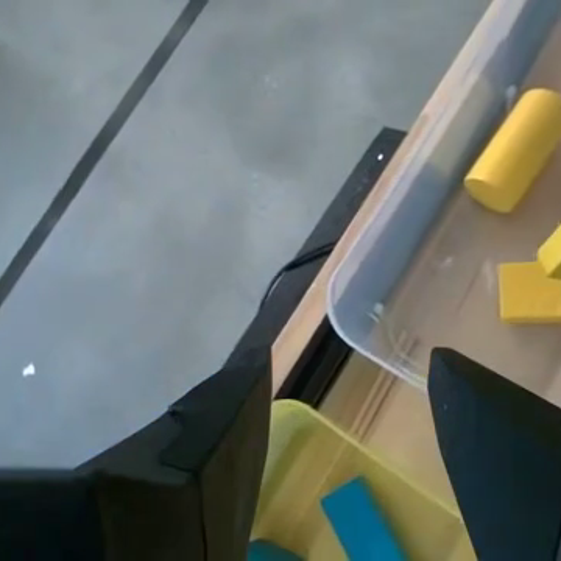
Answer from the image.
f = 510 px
To end up at the yellow cylinder, should the blue block at (x=356, y=515) be nudged left or right?
right
Against the yellow cylinder, is the blue block at (x=356, y=515) down or up in the picture?
down
